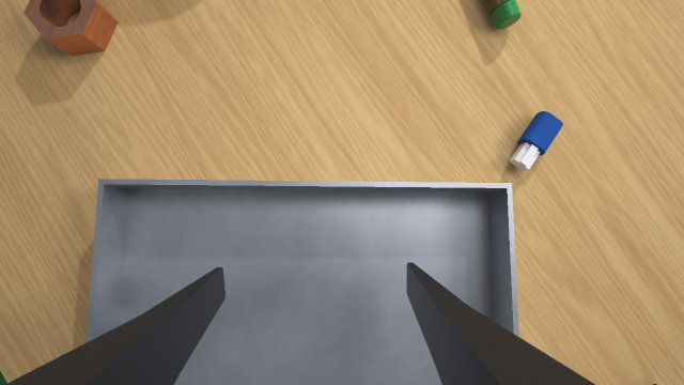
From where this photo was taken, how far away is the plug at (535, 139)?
Somewhere near 20.9 centimetres.
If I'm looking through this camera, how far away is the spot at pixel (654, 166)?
The camera is 22.5 centimetres from the spot at pixel (654, 166).
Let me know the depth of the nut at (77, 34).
Its depth is about 19.6 centimetres.
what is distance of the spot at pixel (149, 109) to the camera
It's 21.4 centimetres away.
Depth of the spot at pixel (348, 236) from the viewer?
I'd estimate 20.8 centimetres.
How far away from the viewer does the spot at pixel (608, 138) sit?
Its depth is about 22.5 centimetres.
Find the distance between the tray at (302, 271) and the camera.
Roughly 20.5 centimetres from the viewpoint.
